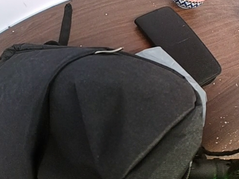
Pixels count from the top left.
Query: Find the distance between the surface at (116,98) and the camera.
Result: 0.153 m
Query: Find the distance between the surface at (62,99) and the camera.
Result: 0.186 m
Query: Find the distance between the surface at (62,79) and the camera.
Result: 0.196 m
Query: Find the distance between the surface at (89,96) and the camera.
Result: 0.164 m
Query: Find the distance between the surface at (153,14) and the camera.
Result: 0.369 m
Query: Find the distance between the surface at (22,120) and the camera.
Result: 0.201 m
